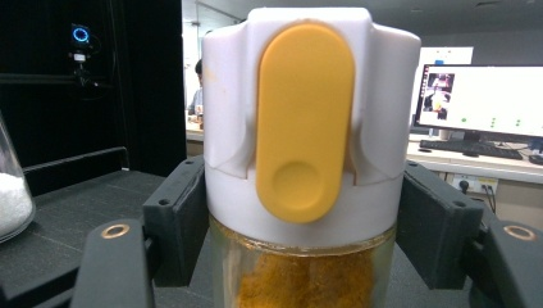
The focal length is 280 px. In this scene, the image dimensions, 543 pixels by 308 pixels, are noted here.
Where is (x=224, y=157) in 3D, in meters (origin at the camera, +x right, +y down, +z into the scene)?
(-0.011, 0.001, 0.067)

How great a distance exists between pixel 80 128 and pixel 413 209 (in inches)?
60.24

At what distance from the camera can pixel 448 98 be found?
4.888 feet

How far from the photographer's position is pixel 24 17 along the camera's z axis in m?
1.083

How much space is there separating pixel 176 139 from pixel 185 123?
101 millimetres

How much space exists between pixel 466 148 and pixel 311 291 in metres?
1.606

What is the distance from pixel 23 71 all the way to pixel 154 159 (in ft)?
2.218

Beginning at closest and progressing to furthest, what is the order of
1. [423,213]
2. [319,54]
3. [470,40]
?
[319,54]
[423,213]
[470,40]

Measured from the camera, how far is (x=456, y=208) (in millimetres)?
66

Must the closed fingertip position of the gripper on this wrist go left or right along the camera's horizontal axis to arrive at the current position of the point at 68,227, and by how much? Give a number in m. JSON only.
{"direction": "left", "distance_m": 0.179}

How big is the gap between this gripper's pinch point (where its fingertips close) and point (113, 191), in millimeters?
275

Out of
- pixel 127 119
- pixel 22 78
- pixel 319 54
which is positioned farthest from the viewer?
pixel 127 119

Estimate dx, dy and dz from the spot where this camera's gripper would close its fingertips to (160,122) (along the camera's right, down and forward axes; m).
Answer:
(-0.611, -0.180, 1.407)

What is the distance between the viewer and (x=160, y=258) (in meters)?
0.072

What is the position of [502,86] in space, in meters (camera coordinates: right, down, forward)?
(1.160, -0.339, 1.387)

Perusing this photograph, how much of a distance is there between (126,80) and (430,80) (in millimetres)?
1597

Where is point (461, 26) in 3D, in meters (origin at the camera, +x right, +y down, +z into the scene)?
(3.206, -2.152, 4.653)

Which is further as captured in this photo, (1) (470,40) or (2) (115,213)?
(1) (470,40)

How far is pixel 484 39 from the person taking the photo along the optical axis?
4.628 m

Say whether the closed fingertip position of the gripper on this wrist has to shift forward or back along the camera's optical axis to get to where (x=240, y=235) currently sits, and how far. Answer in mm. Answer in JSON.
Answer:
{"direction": "back", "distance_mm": 41}

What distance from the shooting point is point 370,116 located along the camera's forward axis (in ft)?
0.199

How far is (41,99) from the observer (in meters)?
1.141

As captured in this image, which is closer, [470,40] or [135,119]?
[135,119]

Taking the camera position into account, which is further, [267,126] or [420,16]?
[420,16]

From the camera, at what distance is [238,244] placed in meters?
0.072

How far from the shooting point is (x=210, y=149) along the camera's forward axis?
7.1 centimetres

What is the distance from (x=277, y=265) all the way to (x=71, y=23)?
61.12 inches
